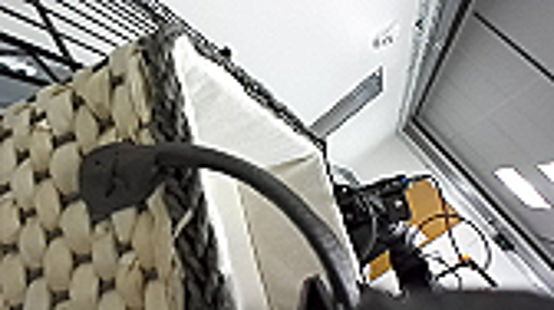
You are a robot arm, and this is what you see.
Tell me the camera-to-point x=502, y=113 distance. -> 7.6 feet
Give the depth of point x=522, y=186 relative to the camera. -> 9.4 feet
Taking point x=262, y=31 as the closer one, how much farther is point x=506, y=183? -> 7.2 feet
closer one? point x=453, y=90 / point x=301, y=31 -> point x=301, y=31
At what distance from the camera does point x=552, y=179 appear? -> 7.8 feet
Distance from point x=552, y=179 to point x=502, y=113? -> 2.3 feet
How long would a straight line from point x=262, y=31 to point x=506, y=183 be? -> 11.1 feet
